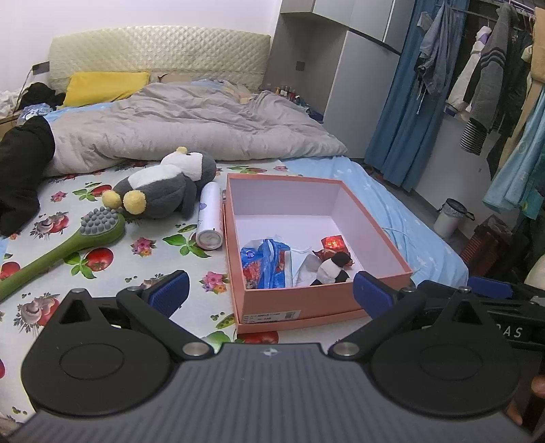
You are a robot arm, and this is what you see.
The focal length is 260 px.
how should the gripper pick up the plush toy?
gently, around its soft body
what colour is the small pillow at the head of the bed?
yellow
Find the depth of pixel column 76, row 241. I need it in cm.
42.4
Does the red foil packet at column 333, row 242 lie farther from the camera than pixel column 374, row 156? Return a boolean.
False
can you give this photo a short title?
open box on a bedroom bed
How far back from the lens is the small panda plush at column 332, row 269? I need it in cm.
46.5
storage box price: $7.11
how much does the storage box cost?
$7.11
